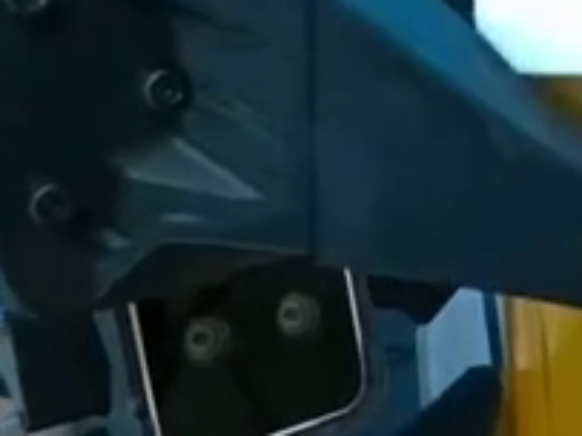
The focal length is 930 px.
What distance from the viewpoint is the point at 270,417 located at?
153 millimetres

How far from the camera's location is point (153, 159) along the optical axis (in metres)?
0.123

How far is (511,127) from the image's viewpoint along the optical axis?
84 millimetres

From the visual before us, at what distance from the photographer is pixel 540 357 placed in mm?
90

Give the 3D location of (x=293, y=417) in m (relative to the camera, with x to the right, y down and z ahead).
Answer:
(0.001, 0.032, 0.153)

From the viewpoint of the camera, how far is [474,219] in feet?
0.299

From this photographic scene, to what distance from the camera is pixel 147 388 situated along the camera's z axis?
152 millimetres

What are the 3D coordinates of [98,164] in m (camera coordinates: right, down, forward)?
(-0.022, -0.006, 0.123)

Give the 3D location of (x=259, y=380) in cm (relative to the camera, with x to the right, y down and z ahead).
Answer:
(-0.4, 2.6, 15.2)

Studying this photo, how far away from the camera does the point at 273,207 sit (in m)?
0.114

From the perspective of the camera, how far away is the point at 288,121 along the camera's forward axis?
0.352 feet

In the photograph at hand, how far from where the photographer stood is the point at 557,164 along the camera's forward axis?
0.261ft
